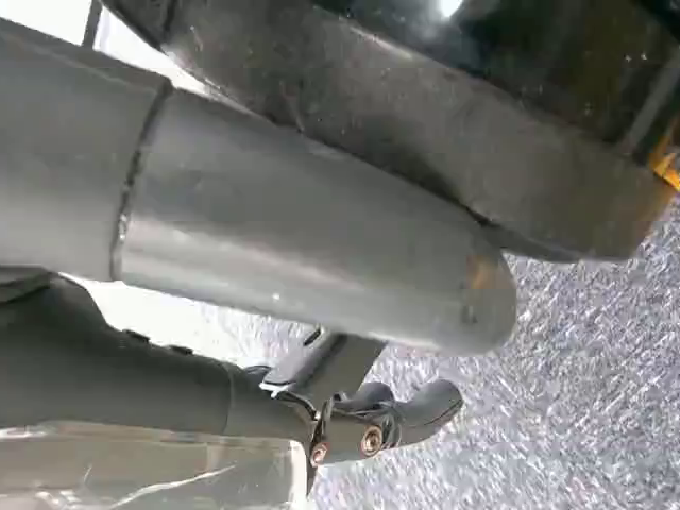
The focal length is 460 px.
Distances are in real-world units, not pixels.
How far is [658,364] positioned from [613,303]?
9.4 cm

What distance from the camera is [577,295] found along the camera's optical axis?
24.86 inches

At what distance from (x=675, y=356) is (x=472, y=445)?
0.322 metres

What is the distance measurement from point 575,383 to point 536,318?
107mm

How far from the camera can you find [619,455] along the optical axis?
0.542 m

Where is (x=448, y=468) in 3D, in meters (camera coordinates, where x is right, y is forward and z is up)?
(0.176, 0.725, -0.344)

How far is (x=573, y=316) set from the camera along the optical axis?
0.628m

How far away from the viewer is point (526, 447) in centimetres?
63.9

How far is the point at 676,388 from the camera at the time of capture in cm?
51.0

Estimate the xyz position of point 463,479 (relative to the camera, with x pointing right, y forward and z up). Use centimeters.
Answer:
(19.5, 70.4, -35.4)

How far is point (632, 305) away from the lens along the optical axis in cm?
57.0

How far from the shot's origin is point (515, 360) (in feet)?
2.222

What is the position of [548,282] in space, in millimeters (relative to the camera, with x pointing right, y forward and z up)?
(316, 672, -41)

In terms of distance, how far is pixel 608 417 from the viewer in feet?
1.844

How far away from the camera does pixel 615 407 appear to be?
557mm
